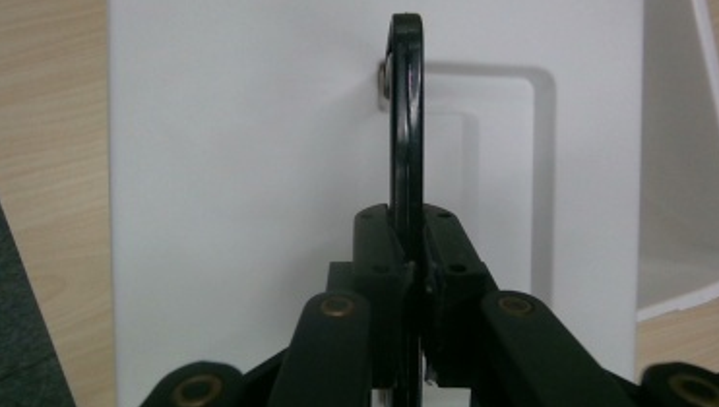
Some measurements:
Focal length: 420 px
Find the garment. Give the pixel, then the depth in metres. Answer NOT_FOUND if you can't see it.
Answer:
NOT_FOUND
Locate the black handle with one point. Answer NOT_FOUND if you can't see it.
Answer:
(404, 126)
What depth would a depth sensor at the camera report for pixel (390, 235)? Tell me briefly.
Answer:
Roughly 0.092 meters.
